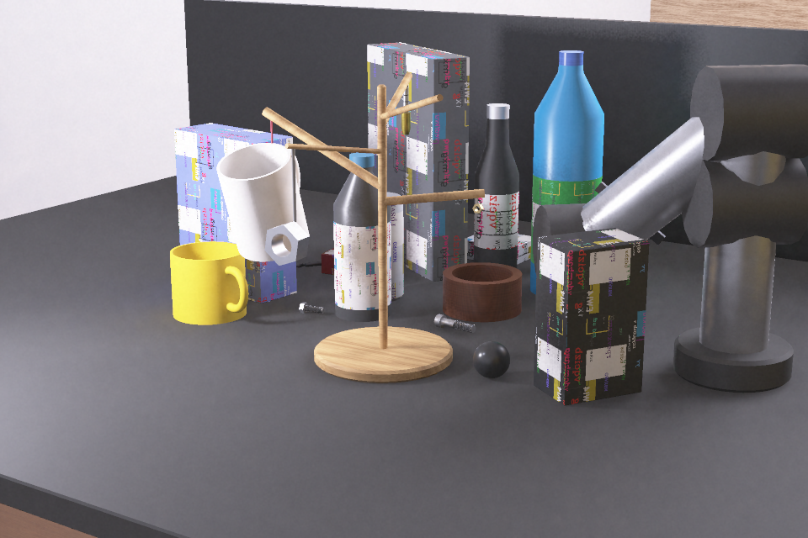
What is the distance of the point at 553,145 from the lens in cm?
162.2

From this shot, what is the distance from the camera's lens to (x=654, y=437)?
1.243 m

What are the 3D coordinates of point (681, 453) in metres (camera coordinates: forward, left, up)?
(1.207, -0.257, -0.171)

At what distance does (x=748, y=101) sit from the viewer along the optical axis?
4.169 feet

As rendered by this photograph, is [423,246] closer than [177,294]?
No

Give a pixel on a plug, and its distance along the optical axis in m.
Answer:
[406,116], 1.507 m

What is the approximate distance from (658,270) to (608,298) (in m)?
0.516

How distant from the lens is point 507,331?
1548mm

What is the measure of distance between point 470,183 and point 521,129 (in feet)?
0.447

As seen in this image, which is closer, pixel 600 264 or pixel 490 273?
pixel 600 264

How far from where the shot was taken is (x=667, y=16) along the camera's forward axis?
5173mm

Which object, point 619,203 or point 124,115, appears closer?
point 619,203

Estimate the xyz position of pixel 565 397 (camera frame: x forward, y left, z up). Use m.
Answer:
(1.318, -0.163, -0.130)

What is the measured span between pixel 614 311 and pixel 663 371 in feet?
0.461

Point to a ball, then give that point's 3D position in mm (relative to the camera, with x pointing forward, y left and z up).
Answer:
(491, 359), at (1375, -93, -95)

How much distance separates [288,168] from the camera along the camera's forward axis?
141.9cm

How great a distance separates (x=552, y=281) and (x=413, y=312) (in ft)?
1.115

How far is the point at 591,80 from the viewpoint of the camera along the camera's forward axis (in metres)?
1.989

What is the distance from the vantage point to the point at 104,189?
397.4 centimetres
